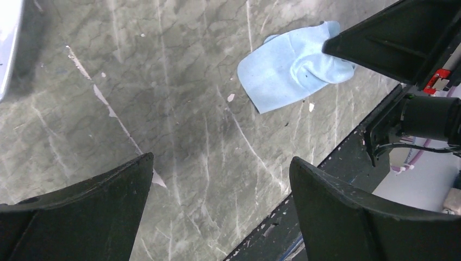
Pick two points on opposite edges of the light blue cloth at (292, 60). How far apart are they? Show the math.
Real size ≈ 6.7 cm
Edges: (282, 34), (307, 96)
Size in pixels = √((307 - 282)² + (96 - 34)²) = 67 px
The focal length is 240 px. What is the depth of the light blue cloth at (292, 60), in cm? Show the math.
Depth = focal length · real size / size in pixels = 240 · 6.7 / 67 = 24.0 cm
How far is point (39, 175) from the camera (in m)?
0.137
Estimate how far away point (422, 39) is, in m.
0.177
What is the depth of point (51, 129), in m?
0.136
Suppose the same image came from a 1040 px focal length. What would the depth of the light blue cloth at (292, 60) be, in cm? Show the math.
Depth = focal length · real size / size in pixels = 1040 · 6.7 / 67 = 104.0 cm
